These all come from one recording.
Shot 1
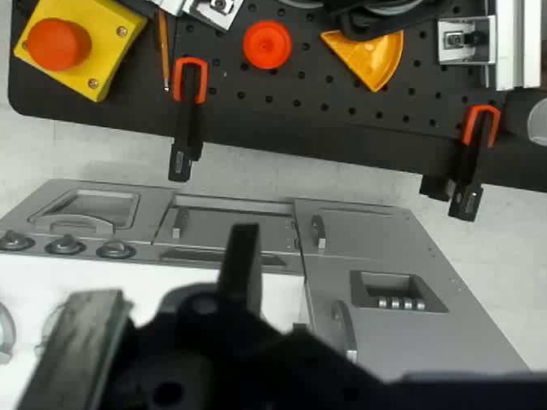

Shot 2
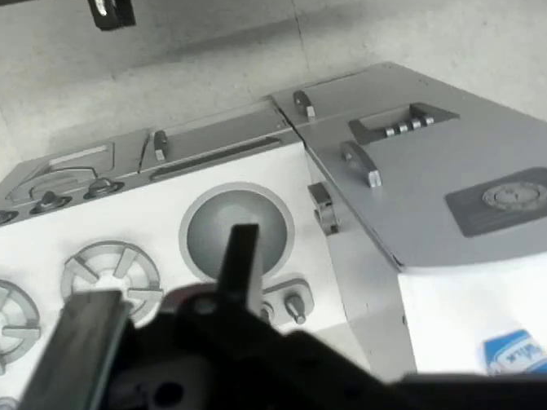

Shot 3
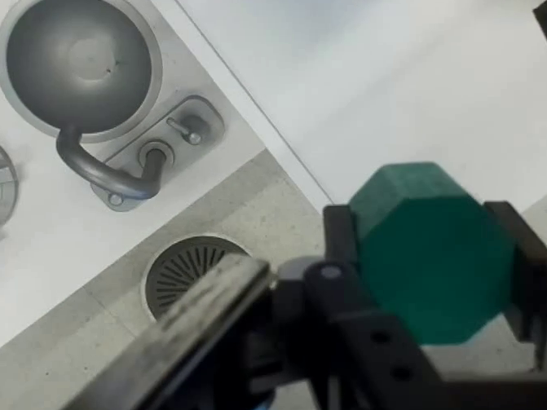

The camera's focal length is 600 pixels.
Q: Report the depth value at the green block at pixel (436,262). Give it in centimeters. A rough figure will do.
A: ~15 centimeters.
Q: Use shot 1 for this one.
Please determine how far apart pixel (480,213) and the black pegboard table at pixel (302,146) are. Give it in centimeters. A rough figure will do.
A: ~93 centimeters.
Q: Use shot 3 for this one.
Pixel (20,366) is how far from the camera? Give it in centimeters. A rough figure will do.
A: ~125 centimeters.
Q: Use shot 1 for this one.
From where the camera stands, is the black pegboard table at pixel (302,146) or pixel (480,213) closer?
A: The black pegboard table at pixel (302,146).
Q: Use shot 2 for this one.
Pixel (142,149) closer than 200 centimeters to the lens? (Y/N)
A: Y.
